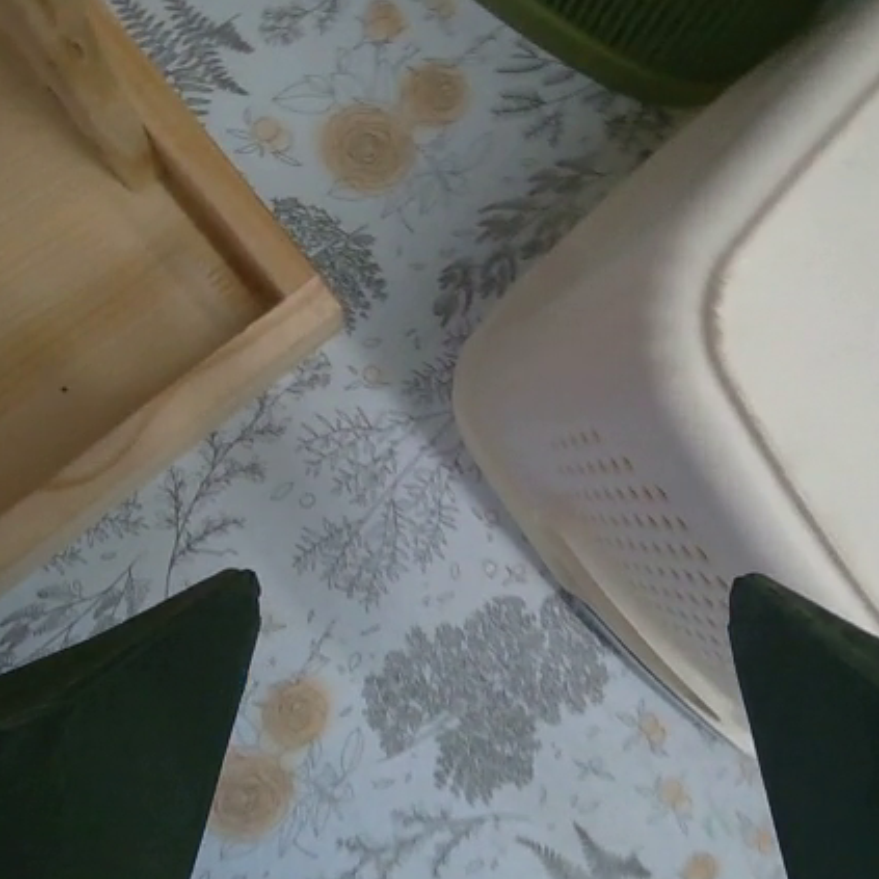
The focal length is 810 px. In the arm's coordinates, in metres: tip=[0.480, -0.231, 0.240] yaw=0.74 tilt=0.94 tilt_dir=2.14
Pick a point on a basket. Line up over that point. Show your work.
Basket: pixel (663, 38)
Spot straight below the gripper: (383, 546)
Error right in the picture ~ 0.111 m
Error up in the picture ~ 0.218 m
Picture right, in the arm's axes = (cos(yaw), sin(yaw)) = (cos(0.74), sin(0.74)) = (0.738, 0.674)
Picture up, in the arm's axes = (-sin(yaw), cos(yaw)) = (-0.674, 0.738)
Move = error right * picture right + error up * picture up = 0.111 * (0.738, 0.674) + 0.218 * (-0.674, 0.738) = (-0.065, 0.236) m
New position = tip + move = (0.480, -0.231) + (-0.065, 0.236) = (0.415, 0.005) m
Length of the move = sqrt((-0.065)**2 + 0.236**2) = 0.245 m
Lined up already (within 0.02 m)? 0.245 >= 0.02, so no
